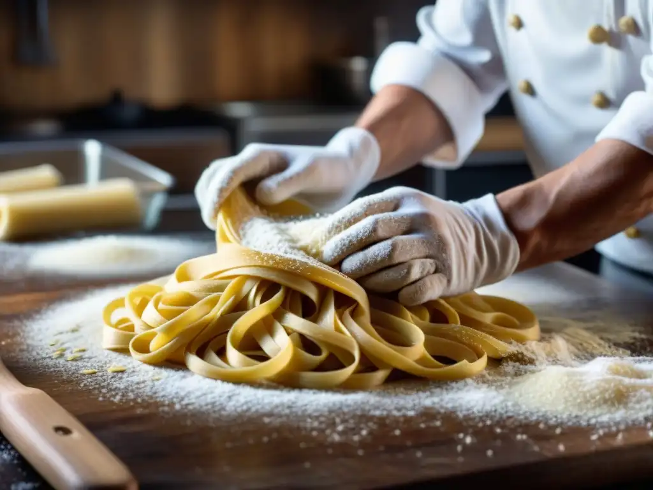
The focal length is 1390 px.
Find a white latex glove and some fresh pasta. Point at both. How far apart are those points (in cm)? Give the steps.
White latex glove: pixel (423, 244), depth ≈ 114.8 cm
Fresh pasta: pixel (301, 319), depth ≈ 113.1 cm
Offset in the image plane ≈ 11.7 cm
Depth offset = 114.8 - 113.1 = 1.7 cm
Total distance = √(offset in the image plane² + depth offset²) = √(11.7² + 1.7²) = 11.8 cm
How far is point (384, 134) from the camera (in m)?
1.458
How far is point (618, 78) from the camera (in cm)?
135.0
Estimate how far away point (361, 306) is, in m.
1.146
